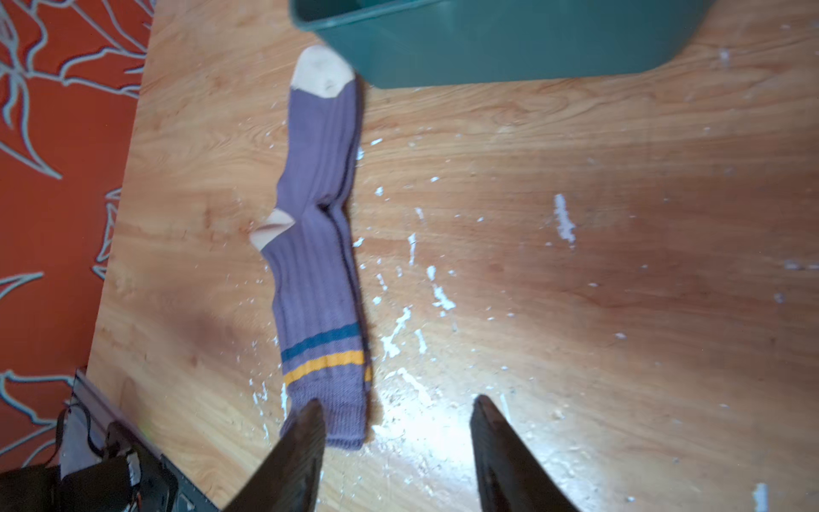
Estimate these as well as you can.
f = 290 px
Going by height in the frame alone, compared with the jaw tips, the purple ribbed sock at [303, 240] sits higher.
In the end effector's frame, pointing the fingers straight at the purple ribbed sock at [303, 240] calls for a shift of 8.7 centimetres left and 2.8 centimetres down.
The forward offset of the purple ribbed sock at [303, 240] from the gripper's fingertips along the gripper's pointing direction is 18.0 centimetres.
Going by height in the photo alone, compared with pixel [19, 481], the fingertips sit higher.
